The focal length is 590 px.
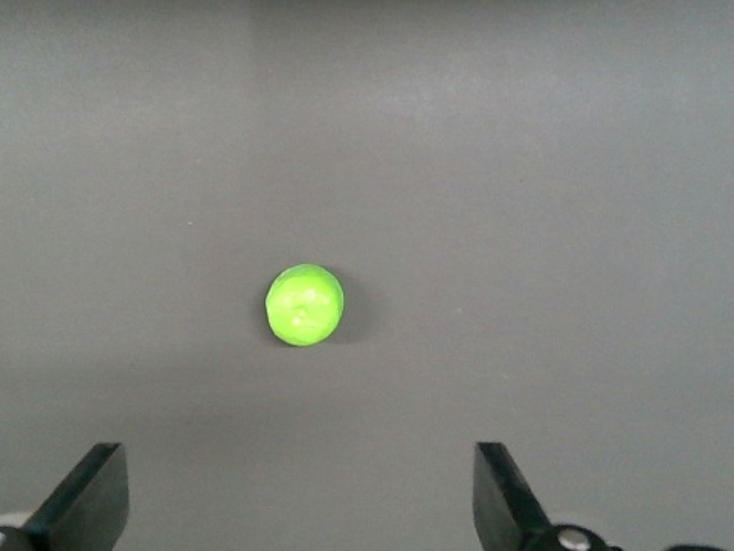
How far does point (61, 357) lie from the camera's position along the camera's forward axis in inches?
24.32

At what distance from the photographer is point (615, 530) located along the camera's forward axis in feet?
2.23

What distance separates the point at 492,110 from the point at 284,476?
447mm

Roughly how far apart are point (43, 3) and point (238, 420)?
473mm

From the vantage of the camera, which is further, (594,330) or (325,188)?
(594,330)

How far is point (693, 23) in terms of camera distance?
0.59 m

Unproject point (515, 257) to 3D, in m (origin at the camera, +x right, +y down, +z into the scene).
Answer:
(0.152, -0.019, 0.622)

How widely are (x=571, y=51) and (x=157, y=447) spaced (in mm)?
599

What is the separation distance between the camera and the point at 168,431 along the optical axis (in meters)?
0.64

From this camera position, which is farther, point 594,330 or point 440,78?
point 594,330

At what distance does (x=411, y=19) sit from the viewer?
1.890ft

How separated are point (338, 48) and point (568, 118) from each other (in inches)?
9.50

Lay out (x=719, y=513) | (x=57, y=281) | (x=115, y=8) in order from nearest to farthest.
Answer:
(x=115, y=8)
(x=57, y=281)
(x=719, y=513)

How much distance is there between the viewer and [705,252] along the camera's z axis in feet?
2.07

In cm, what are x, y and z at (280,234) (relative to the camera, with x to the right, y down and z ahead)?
(-9.1, -4.3, 60.6)

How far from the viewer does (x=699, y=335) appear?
646mm

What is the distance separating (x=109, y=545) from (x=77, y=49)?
567 millimetres

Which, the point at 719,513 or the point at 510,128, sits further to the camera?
the point at 719,513

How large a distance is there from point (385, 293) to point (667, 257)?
295 millimetres

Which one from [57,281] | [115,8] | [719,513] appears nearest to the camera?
[115,8]

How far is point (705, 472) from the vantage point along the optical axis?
674mm

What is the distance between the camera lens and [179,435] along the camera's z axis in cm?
63.9

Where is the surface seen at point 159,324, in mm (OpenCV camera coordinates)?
(-221, 52, 616)
